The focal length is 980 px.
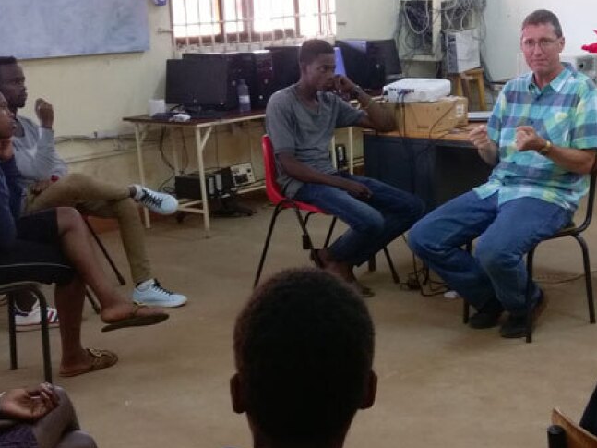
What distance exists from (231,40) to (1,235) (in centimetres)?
367

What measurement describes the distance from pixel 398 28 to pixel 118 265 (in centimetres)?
354

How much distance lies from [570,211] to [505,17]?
14.0ft

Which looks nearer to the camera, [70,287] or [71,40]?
[70,287]

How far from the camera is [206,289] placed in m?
4.82

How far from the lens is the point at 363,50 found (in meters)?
6.67

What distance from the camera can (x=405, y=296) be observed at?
4.58 metres

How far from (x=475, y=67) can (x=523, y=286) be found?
4.21 metres

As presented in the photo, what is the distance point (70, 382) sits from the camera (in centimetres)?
373

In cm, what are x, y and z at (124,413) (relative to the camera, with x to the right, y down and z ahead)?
(-59, 65, 340)

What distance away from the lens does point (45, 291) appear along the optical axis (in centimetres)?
503

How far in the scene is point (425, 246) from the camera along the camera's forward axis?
407 cm

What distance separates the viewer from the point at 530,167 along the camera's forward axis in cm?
397

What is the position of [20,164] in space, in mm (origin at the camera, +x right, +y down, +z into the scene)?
(-1248, -266, 4551)

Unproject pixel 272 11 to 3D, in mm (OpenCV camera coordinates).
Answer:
(-179, -1523, 7076)

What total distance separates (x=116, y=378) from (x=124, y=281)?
1.29 metres

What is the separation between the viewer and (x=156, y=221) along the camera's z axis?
20.8 ft

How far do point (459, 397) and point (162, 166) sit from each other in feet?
11.9

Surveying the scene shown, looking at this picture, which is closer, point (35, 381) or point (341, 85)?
point (35, 381)

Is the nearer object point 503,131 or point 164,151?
point 503,131

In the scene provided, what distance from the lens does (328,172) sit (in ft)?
14.9

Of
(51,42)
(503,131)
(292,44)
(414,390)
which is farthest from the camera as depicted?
(292,44)

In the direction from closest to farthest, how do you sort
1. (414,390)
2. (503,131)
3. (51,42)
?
(414,390), (503,131), (51,42)
